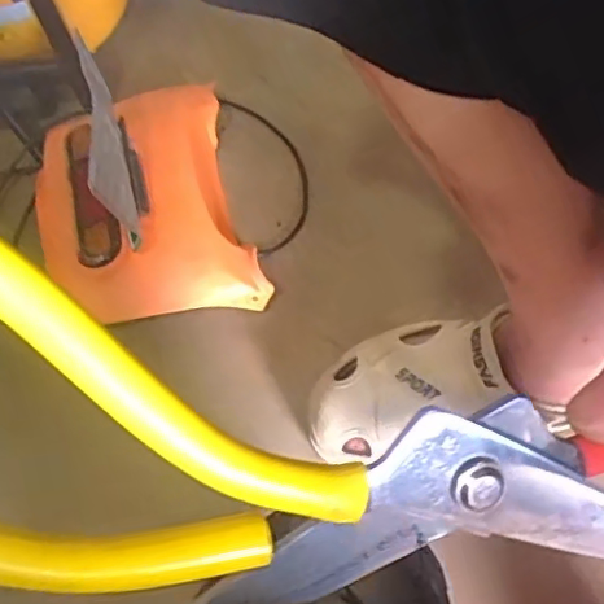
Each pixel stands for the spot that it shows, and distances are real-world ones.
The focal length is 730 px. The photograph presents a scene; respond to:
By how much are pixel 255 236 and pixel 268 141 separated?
0.106 m

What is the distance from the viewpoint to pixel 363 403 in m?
0.520

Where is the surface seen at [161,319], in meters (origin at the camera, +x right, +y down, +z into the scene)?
(-0.113, 0.014, 0.584)

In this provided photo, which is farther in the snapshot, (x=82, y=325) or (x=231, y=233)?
(x=231, y=233)

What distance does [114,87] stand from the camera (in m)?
0.746

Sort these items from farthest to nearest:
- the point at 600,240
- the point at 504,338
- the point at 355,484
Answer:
the point at 504,338 > the point at 600,240 > the point at 355,484

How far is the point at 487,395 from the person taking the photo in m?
0.485

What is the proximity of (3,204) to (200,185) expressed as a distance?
7.46 inches

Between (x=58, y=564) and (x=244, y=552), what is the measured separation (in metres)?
0.033

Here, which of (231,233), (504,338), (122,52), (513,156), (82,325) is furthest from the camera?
(122,52)

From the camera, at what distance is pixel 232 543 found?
5.34 inches

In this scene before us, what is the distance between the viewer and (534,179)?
0.351 m

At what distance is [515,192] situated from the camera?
0.362 metres

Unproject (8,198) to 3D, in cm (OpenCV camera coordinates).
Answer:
(-27.2, -9.5, 67.6)

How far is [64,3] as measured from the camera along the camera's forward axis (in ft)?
2.021

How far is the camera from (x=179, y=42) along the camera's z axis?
76.3 cm

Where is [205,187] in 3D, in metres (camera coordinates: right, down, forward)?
(-0.085, -0.101, 0.647)

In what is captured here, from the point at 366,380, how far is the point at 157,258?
0.644ft

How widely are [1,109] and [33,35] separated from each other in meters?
0.088

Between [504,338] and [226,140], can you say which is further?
[226,140]

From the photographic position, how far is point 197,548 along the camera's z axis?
0.134 m

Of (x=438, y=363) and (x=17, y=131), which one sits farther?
(x=17, y=131)

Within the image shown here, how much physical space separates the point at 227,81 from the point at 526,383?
438mm
